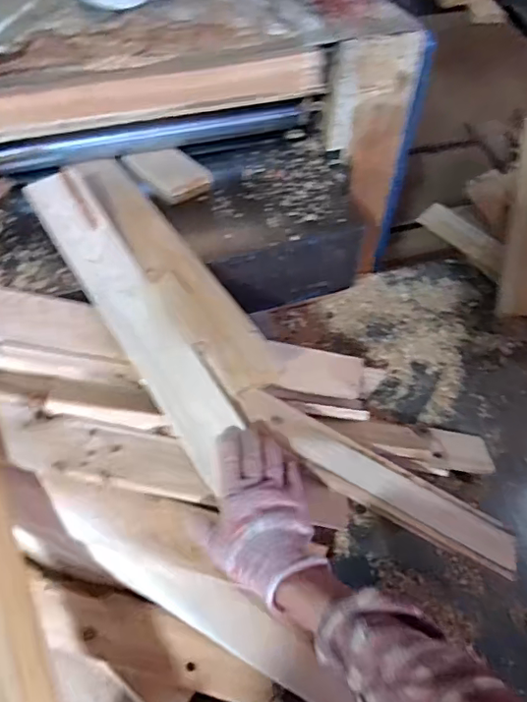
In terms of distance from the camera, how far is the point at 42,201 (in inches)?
27.41

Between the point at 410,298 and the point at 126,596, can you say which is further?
the point at 410,298

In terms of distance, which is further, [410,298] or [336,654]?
[410,298]

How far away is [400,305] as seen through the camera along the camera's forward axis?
1.018 metres

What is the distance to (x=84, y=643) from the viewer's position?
600 mm

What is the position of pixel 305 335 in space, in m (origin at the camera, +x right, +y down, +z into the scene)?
(0.073, -0.027, 0.972)

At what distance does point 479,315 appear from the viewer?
1.030 m

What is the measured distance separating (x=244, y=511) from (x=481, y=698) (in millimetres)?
246

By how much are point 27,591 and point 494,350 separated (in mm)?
822

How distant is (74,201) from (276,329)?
40.7cm

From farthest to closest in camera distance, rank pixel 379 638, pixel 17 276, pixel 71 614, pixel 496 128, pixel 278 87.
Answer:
pixel 496 128
pixel 278 87
pixel 17 276
pixel 71 614
pixel 379 638

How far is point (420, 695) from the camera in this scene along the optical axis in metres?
0.364

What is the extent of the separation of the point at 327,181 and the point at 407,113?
0.159 m

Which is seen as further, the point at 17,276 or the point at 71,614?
the point at 17,276

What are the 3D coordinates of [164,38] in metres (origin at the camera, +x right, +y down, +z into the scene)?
(-0.127, -0.402, 0.716)

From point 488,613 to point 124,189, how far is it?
74.2 cm

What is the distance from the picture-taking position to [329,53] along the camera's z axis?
0.755 meters

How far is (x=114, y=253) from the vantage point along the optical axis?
683mm

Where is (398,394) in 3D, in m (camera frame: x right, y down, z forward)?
(0.220, 0.071, 0.907)

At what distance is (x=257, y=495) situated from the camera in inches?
21.61

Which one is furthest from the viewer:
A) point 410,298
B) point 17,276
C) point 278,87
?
point 410,298

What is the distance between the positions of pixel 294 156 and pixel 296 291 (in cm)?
22.7

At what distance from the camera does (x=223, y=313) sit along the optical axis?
25.60 inches
